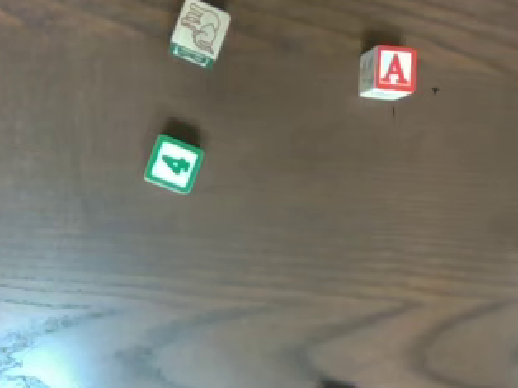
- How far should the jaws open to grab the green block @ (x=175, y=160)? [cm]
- 2.9cm.
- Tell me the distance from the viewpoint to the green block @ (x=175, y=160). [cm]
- 33.3cm.
